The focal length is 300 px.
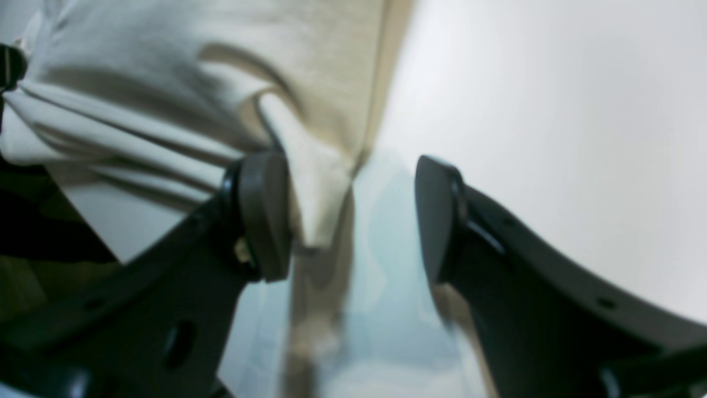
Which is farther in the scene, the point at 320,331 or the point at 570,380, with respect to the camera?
the point at 320,331

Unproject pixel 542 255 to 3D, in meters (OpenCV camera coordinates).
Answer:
(0.040, 0.012, 0.064)

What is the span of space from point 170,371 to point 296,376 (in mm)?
73

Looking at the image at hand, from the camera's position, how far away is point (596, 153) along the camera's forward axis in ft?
0.345

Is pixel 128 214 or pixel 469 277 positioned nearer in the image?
pixel 469 277

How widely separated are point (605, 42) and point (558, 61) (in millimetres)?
16

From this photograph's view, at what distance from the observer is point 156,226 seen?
14.9cm

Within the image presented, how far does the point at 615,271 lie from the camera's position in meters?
0.100

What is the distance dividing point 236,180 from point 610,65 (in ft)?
0.433

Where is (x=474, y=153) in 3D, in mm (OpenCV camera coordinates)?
(46, -17, 116)

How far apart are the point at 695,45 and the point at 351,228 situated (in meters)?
0.137

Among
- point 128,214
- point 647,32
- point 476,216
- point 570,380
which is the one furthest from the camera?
point 128,214

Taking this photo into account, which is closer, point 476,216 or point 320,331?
point 476,216

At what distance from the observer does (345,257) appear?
0.126 metres

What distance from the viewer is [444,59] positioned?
0.123 meters

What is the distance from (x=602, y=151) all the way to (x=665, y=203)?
25 mm

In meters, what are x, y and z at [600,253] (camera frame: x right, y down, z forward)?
(0.083, 0.018, 0.102)

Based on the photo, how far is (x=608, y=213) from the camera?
10.2cm

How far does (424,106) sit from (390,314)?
3.31 inches

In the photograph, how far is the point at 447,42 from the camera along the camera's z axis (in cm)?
12.3

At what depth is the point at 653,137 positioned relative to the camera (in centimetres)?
10.1

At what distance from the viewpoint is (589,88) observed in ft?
0.352

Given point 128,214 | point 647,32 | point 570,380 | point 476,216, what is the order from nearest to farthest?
point 570,380
point 476,216
point 647,32
point 128,214
